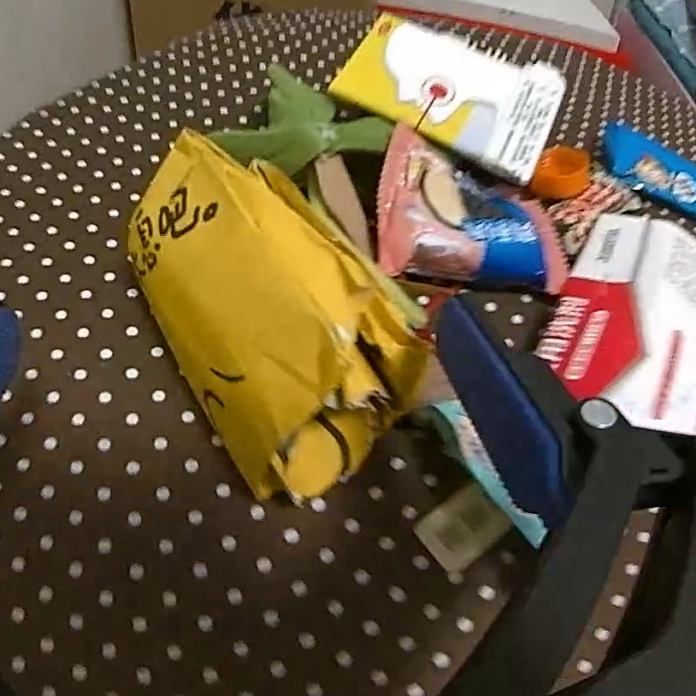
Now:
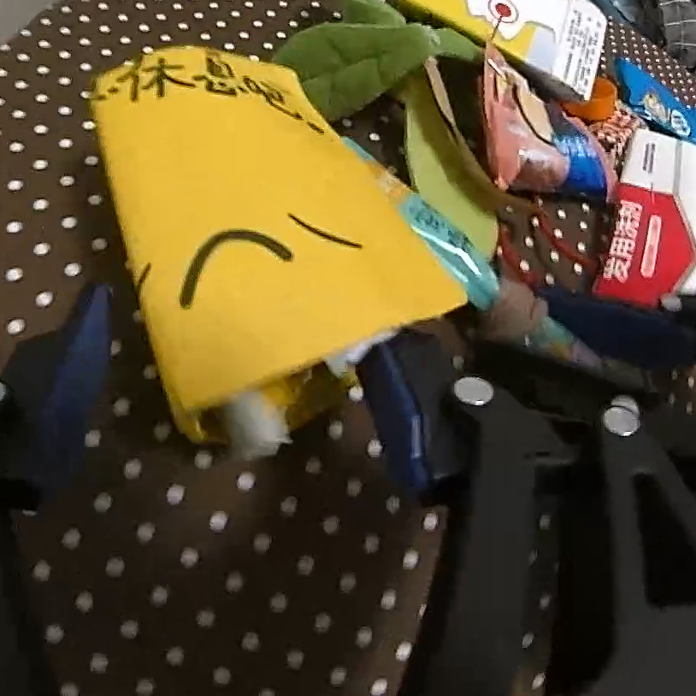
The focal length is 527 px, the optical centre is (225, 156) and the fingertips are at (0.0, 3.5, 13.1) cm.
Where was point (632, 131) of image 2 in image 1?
[602, 209]
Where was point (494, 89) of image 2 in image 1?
[405, 176]
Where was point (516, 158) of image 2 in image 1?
[408, 244]
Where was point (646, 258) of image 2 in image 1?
[577, 360]
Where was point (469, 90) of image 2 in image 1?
[378, 181]
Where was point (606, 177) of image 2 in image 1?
[547, 265]
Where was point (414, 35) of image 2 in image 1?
[300, 136]
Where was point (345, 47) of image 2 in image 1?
[242, 152]
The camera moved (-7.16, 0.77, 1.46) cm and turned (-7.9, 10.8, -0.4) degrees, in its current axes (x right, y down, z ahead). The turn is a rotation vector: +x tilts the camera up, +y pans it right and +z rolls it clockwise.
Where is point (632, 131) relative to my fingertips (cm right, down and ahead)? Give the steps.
In image 1: (602, 209)
Lens distortion: too large to triangulate
Depth by eye ~ 20.3 cm
Right of the camera ~ 20.1 cm
Down from the camera ~ -1.2 cm
From the fingertips = (right, down, depth) - fingertips = (20.1, -1.2, 20.3) - (0.0, 3.5, 13.1) = (20.1, -4.7, 7.2) cm
Is that point where the fingertips would close? no
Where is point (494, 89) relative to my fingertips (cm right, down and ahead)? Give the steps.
In image 1: (405, 176)
Lens distortion: too large to triangulate
Depth by eye ~ 17.1 cm
Right of the camera ~ 9.7 cm
Down from the camera ~ -2.4 cm
From the fingertips = (right, down, depth) - fingertips = (9.7, -2.4, 17.1) - (0.0, 3.5, 13.1) = (9.7, -5.9, 4.0) cm
Is that point where the fingertips would close? no
